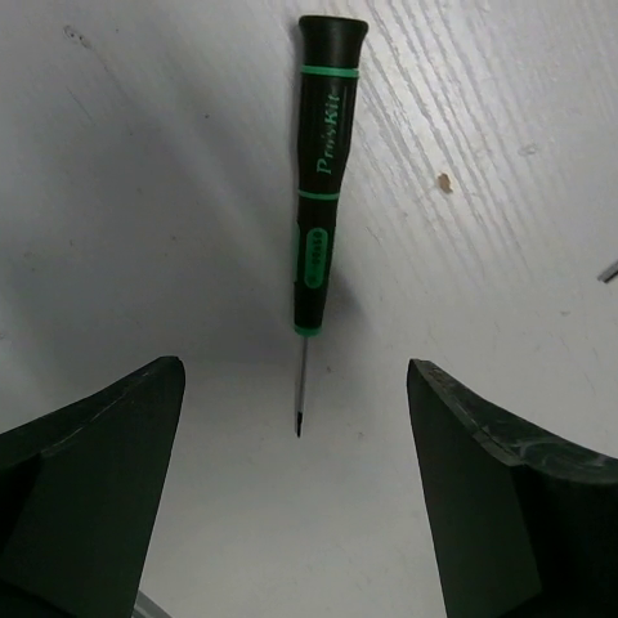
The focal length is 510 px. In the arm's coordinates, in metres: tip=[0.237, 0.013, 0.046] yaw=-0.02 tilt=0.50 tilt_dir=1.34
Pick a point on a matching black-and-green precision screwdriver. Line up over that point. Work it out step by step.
Matching black-and-green precision screwdriver: pixel (334, 39)
Where the gripper would land: (285, 320)
Error right in the image ≈ 0.014 m
Error up in the image ≈ 0.089 m
Image right, in the arm's axes = (cos(yaw), sin(yaw)) = (cos(-0.02), sin(-0.02)) = (1.000, -0.020)
Image up, in the arm's axes = (-sin(yaw), cos(yaw)) = (0.020, 1.000)
Move = error right × image right + error up × image up = 0.014 × (1.000, -0.020) + 0.089 × (0.020, 1.000) = (0.016, 0.089) m
New position = tip + move = (0.237, 0.013) + (0.016, 0.089) = (0.253, 0.102) m
Distance to move = √(0.016² + 0.089²) = 0.090 m
Already lined up (within 0.02 m)? 0.090 ≥ 0.02, so no
